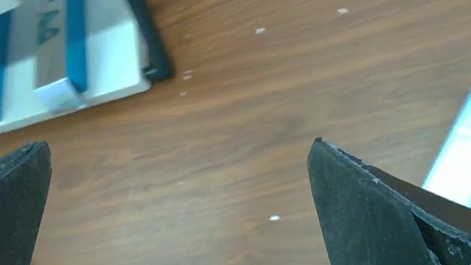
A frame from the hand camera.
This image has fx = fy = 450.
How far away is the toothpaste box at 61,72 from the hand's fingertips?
37.8 centimetres.
